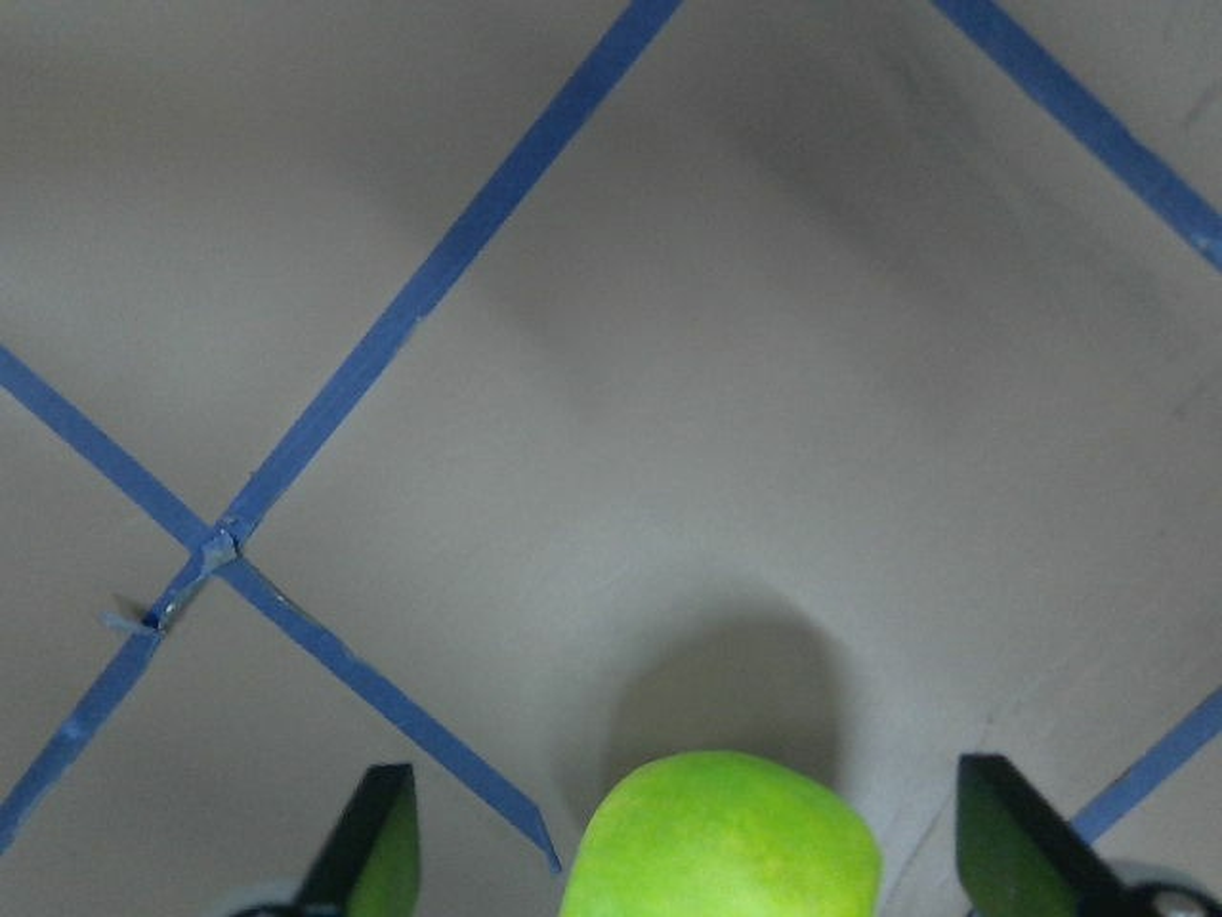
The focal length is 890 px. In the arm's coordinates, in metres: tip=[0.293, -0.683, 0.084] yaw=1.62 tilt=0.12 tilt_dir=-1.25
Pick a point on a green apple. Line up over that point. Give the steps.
Green apple: at (707, 831)
Where the gripper would land: (693, 619)
Gap right in the picture: about 0.004 m
Gap up in the picture: about -0.039 m
Picture right, in the arm's axes = (cos(yaw), sin(yaw)) = (cos(1.62), sin(1.62)) = (-0.049, 0.999)
Picture up, in the arm's axes = (-sin(yaw), cos(yaw)) = (-0.999, -0.049)
Move = gap right * picture right + gap up * picture up = 0.004 * (-0.049, 0.999) + (-0.039) * (-0.999, -0.049) = (0.039, 0.006) m
New position = tip + move = (0.293, -0.683) + (0.039, 0.006) = (0.332, -0.677) m
Distance to move = sqrt(0.039^2 + 0.006^2) = 0.039 m
Lined up already (within 0.02 m)? 0.039 >= 0.02, so no
